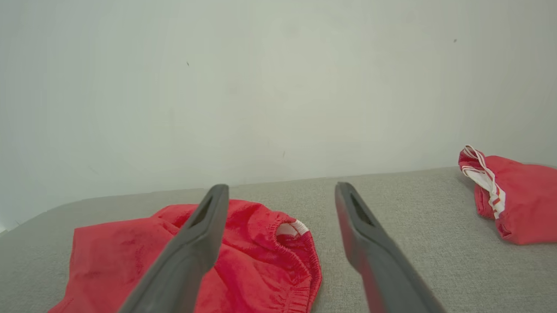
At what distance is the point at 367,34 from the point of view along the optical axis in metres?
0.56

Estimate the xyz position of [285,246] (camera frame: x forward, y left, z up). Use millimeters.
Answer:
(263, -7, -92)

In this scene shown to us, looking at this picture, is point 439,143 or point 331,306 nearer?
point 331,306

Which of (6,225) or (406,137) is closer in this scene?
(406,137)

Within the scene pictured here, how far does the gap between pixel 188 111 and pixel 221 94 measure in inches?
3.87

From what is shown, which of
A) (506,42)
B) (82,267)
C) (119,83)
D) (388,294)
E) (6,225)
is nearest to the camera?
(388,294)

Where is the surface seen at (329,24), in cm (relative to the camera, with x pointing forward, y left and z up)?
(57.3, -10.6, 27.3)

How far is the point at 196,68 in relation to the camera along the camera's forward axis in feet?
2.16

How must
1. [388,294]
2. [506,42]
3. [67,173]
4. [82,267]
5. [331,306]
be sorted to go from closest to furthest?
[388,294], [331,306], [82,267], [506,42], [67,173]

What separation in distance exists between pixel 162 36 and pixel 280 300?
65.5cm

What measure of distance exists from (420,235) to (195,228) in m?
0.28

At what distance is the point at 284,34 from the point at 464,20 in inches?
14.14

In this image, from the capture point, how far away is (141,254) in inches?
9.84

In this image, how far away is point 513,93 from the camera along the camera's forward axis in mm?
535

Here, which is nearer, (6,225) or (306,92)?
(306,92)

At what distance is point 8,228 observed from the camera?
982 millimetres

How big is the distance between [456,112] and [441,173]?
22.4 centimetres

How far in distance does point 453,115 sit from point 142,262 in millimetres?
638

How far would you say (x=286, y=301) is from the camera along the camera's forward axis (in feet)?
0.66

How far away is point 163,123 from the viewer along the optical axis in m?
0.72

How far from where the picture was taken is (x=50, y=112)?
78.0 cm

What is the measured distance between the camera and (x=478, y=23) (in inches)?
20.36

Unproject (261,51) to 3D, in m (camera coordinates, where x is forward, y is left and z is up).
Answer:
(0.616, 0.037, 0.231)
